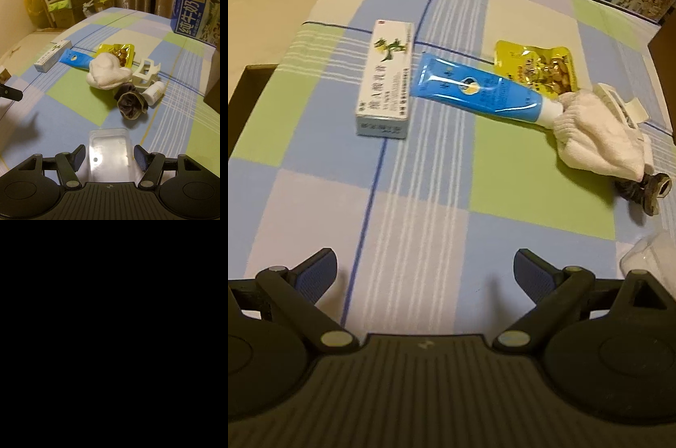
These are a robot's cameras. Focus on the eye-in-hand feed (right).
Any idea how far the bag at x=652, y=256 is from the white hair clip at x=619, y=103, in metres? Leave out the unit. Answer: 0.173
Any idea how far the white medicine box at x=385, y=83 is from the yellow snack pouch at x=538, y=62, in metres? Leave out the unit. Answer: 0.176
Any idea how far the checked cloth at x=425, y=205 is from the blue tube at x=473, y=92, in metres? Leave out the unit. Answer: 0.113
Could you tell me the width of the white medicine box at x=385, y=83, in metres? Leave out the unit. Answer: 0.039
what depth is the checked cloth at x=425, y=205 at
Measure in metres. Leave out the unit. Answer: 0.222
